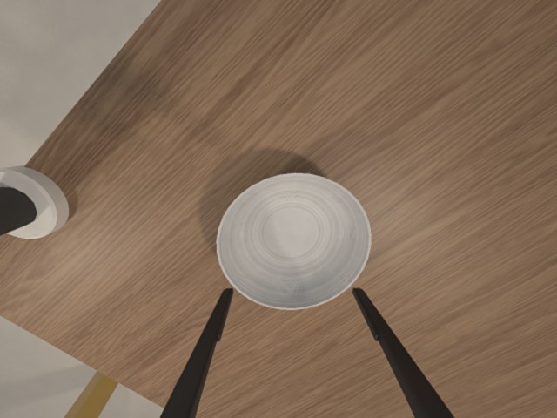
Q1. Given the bowl near (293, 241) and the spot at pixel (90, 353), return the one farther from the camera.
A1. The spot at pixel (90, 353) is deeper.

Q2. Which of the two, the spot at pixel (377, 264) or the spot at pixel (271, 117), is further from the camera?
A2. That would be the spot at pixel (377, 264).

Q3. Could you estimate how far the spot at pixel (492, 100) is from the camera? A rough figure will do.
A3. Maybe 0.26m.

Q4. Please compute the straight-line distance between the spot at pixel (90, 353) and the bowl near (293, 241). A rough figure will do.
A4. Straight line: 0.41m.

Q5. Looking at this photo, what's the depth of the spot at pixel (526, 219)? A rough figure will do.
A5. Somewhere near 0.32m.

Q6. Does the spot at pixel (32, 163) sit beyond the 0.47m mark from the camera? (Y/N)
A6. N

